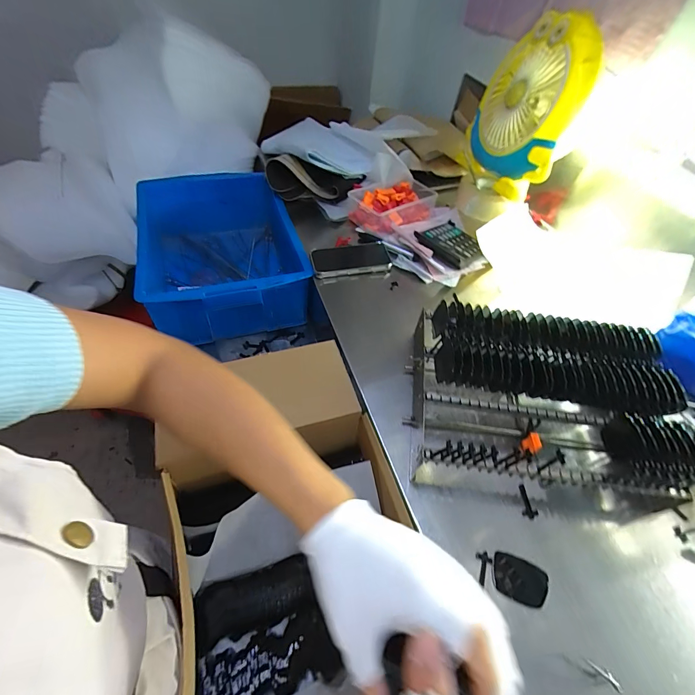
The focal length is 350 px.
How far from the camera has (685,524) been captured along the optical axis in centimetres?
43.2

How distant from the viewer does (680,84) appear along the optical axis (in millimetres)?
663

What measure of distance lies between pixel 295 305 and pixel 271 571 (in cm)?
43.5

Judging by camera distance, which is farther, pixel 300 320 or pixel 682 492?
pixel 300 320

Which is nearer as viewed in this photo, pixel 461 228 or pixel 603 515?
pixel 603 515

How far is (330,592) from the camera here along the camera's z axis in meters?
0.237

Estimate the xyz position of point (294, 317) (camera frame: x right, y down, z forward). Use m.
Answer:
(-0.107, -0.061, 0.713)

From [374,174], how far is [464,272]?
1.063 ft

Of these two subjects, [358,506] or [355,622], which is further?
[358,506]

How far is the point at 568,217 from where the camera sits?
33.66 inches

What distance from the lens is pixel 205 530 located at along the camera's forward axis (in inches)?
18.01

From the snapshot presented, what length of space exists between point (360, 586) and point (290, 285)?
497 mm

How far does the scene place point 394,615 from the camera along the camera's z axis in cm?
21.9

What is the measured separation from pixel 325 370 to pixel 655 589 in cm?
45.4

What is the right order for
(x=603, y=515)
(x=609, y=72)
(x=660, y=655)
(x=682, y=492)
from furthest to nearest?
(x=609, y=72) → (x=603, y=515) → (x=682, y=492) → (x=660, y=655)

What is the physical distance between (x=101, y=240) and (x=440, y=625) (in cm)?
97.2

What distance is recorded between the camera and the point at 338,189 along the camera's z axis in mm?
771

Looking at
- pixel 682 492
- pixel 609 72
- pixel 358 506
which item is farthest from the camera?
pixel 609 72

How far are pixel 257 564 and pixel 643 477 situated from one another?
0.455 meters

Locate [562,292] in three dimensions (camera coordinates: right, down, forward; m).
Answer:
(0.511, -0.132, 0.842)

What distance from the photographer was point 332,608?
9.19 inches

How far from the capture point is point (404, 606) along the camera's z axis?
0.218 meters

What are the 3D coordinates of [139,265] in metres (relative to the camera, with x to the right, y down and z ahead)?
(-0.481, -0.190, 0.818)
